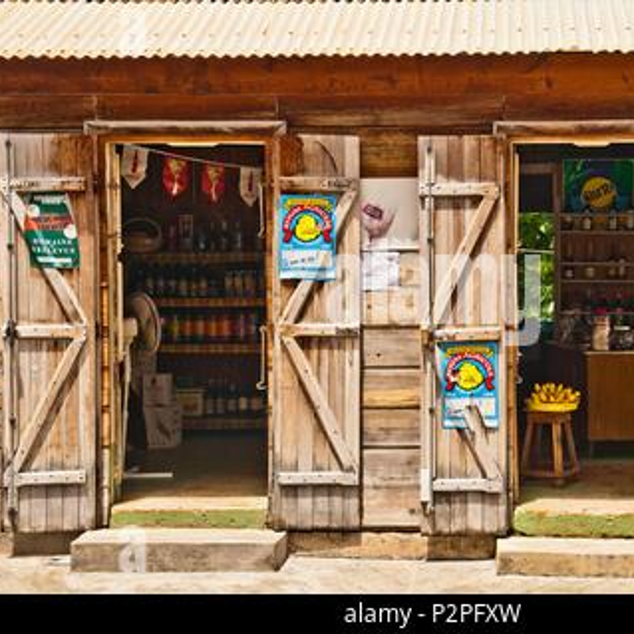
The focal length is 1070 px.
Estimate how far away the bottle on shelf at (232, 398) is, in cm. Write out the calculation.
Edge pixels: (232, 383), (231, 413)
Physical span: about 33.9 cm
Span in the image = sqrt((232 - 231)^2 + (413 - 383)^2) = 30 px
Distance from the camera = focal length * physical span / span in the image = 1070 * 33.9 / 30 = 1209.1 cm
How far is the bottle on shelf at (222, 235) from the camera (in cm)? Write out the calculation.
Edge pixels: (221, 219), (223, 252)
Physical span: about 36.3 cm
Span in the image = sqrt((223 - 221)^2 + (252 - 219)^2) = 33 px
Distance from the camera = focal length * physical span / span in the image = 1070 * 36.3 / 33 = 1177.0 cm
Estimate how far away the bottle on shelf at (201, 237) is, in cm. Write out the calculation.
Edge pixels: (202, 225), (201, 252)
Physical span: about 29.8 cm
Span in the image = sqrt((202 - 201)^2 + (252 - 225)^2) = 27 px
Distance from the camera = focal length * physical span / span in the image = 1070 * 29.8 / 27 = 1181.0 cm
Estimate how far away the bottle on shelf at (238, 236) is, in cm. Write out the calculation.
Edge pixels: (237, 222), (237, 251)
Physical span: about 32.5 cm
Span in the image = 251 - 222 = 29 px
Distance from the camera = focal length * physical span / span in the image = 1070 * 32.5 / 29 = 1199.1 cm
